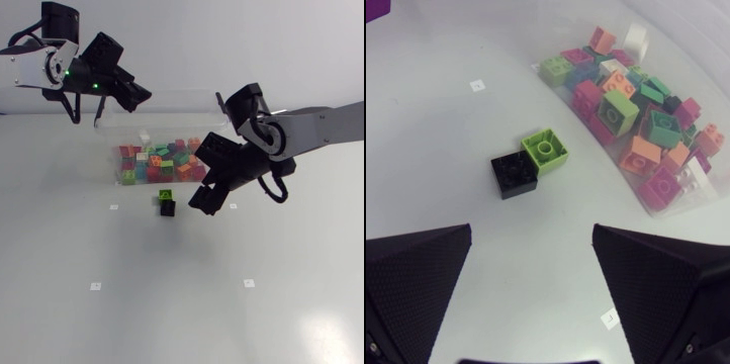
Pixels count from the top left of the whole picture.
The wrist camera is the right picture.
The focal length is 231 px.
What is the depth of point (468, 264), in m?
0.171
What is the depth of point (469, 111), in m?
0.239
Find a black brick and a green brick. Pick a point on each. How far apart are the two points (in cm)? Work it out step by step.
Black brick: at (515, 172), depth: about 19.1 cm
Green brick: at (544, 151), depth: about 21.0 cm
Difference in the image plane: about 3.2 cm
Depth difference = 21.0 - 19.1 = 1.9 cm
Straight-line distance = sqrt(difference in the image plane^2 + depth difference^2) = sqrt(3.2^2 + 1.9^2) = 3.7 cm
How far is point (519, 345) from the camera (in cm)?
14.5
